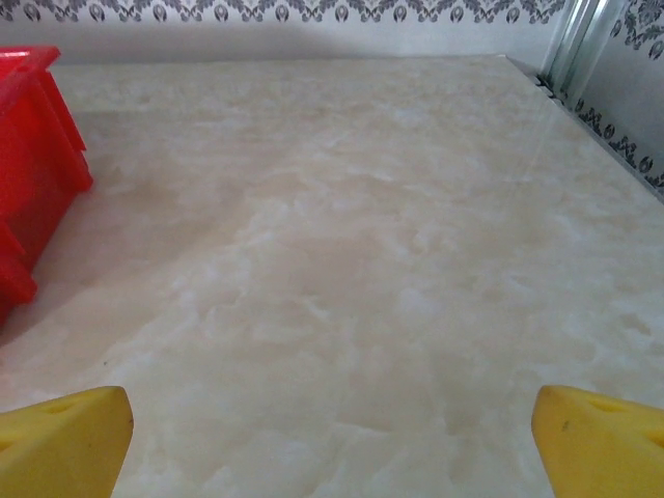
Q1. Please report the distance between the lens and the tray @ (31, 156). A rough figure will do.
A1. roughly 21 cm

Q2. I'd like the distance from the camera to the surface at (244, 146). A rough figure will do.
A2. roughly 31 cm

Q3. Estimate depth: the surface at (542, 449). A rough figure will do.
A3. roughly 9 cm

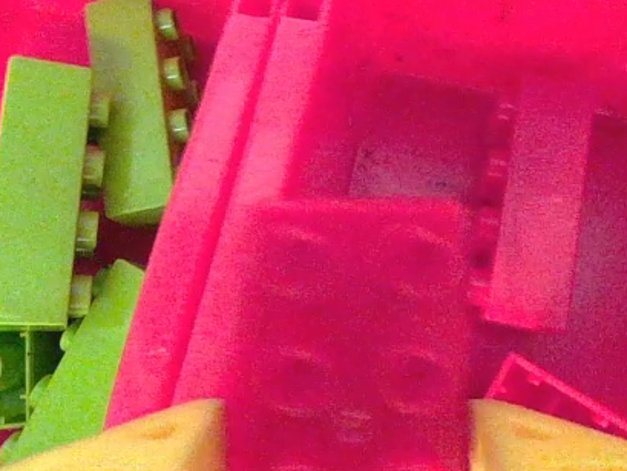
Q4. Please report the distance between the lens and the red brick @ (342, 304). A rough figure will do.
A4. roughly 9 cm

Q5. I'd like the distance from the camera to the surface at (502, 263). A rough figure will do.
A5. roughly 15 cm

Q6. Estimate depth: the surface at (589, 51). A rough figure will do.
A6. roughly 14 cm

